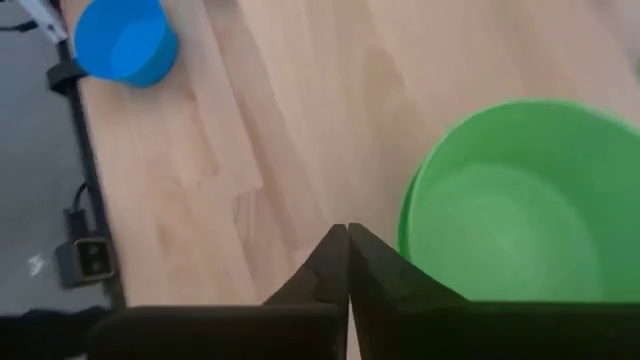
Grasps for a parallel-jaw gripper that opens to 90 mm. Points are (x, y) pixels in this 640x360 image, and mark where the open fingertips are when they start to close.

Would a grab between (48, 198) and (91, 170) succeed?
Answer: No

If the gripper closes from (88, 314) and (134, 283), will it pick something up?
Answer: No

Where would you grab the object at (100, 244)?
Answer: [[62, 233], [104, 211]]

